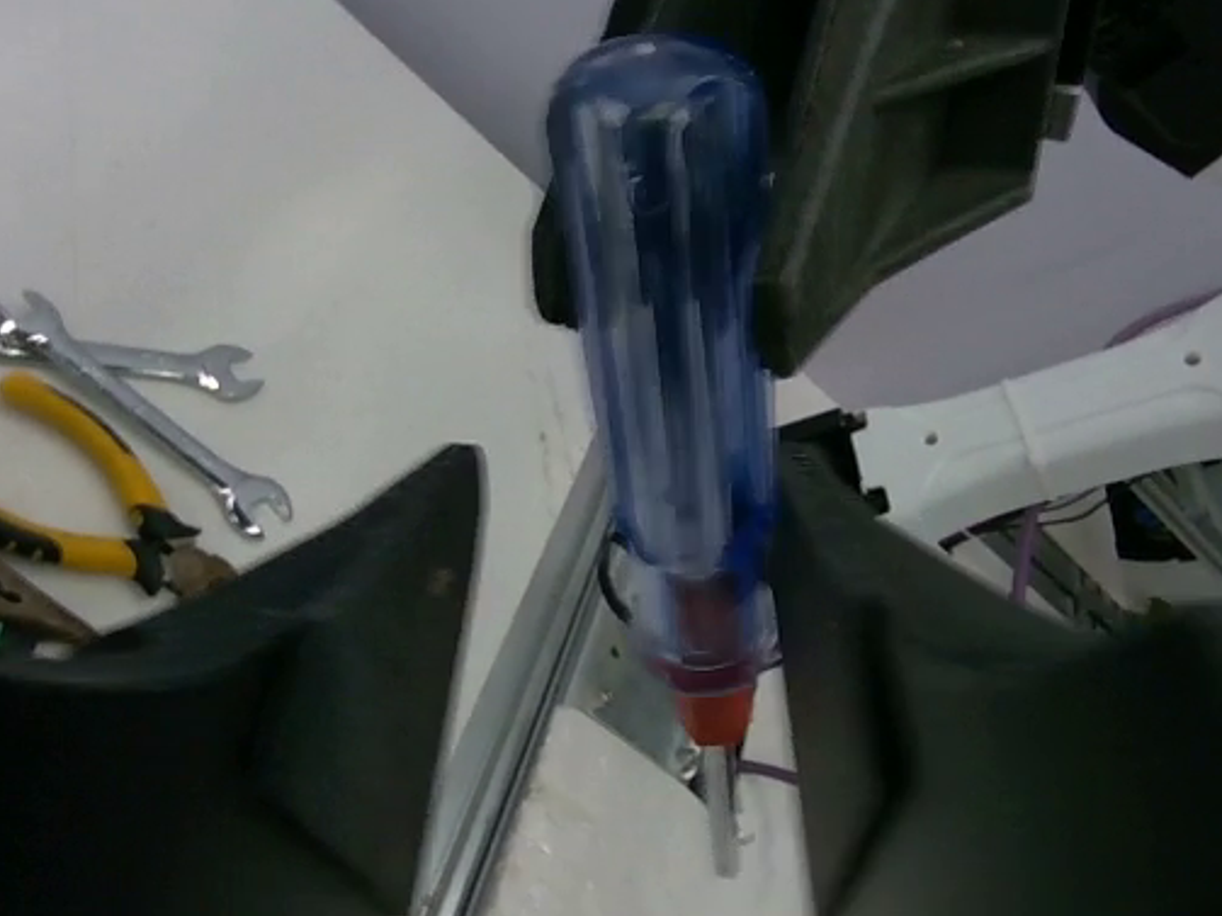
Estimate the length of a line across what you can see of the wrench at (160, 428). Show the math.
Real size ≈ 12.6 cm
Opposite edges: (23, 316), (258, 507)
Size in the image = √((258 - 23)² + (507 - 316)²) = 303 px
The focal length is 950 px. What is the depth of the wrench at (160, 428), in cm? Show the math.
Distance from the camera = focal length × real size / size in the image = 950 × 12.6 / 303 = 39.5 cm
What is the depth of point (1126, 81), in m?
0.233
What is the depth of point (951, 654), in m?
0.066
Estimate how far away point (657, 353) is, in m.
0.109
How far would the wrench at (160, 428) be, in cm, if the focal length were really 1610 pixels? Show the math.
Distance from the camera = focal length × real size / size in the image = 1610 × 12.6 / 303 = 67.0 cm
